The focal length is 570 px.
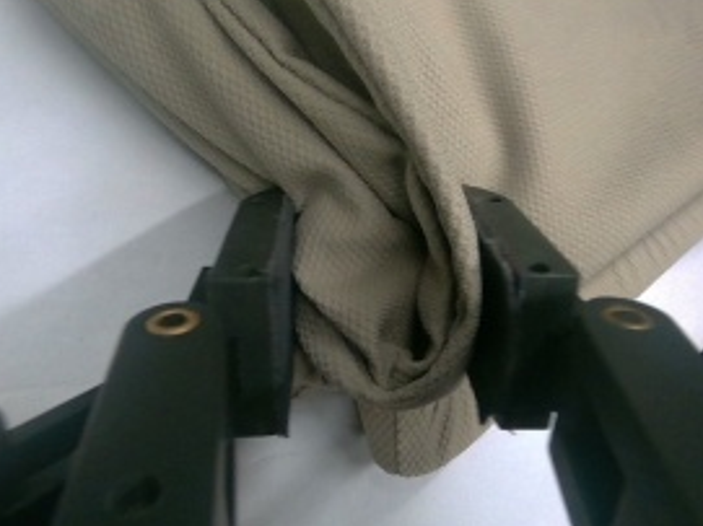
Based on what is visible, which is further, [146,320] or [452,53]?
[452,53]

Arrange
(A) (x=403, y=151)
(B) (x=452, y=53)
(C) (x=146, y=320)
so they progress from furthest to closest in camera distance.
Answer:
(B) (x=452, y=53) > (A) (x=403, y=151) > (C) (x=146, y=320)

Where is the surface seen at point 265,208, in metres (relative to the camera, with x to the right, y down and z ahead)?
(-0.014, -0.009, 0.090)

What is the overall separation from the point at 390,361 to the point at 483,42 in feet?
0.232

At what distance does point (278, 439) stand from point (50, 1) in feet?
0.280

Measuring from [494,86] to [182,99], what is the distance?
65 millimetres

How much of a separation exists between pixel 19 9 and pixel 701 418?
11.5cm

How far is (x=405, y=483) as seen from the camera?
114 millimetres

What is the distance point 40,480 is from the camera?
0.059 m

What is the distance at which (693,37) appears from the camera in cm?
17.2

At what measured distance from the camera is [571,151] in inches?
5.19

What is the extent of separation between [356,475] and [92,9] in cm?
9.3

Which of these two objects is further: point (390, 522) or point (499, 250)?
point (390, 522)

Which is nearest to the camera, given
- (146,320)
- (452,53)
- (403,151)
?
(146,320)

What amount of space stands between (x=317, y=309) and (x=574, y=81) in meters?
0.094

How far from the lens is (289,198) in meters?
0.095

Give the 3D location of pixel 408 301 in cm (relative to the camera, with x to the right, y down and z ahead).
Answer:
(1.0, 0.7, 9.5)

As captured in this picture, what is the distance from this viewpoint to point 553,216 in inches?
4.77

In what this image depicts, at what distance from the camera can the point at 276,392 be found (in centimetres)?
7.5

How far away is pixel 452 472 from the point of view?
0.119 meters

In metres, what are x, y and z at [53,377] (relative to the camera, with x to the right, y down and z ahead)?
(-0.048, 0.018, 0.089)

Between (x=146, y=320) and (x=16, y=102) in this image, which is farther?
(x=16, y=102)

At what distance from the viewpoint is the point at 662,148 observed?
15.1 cm
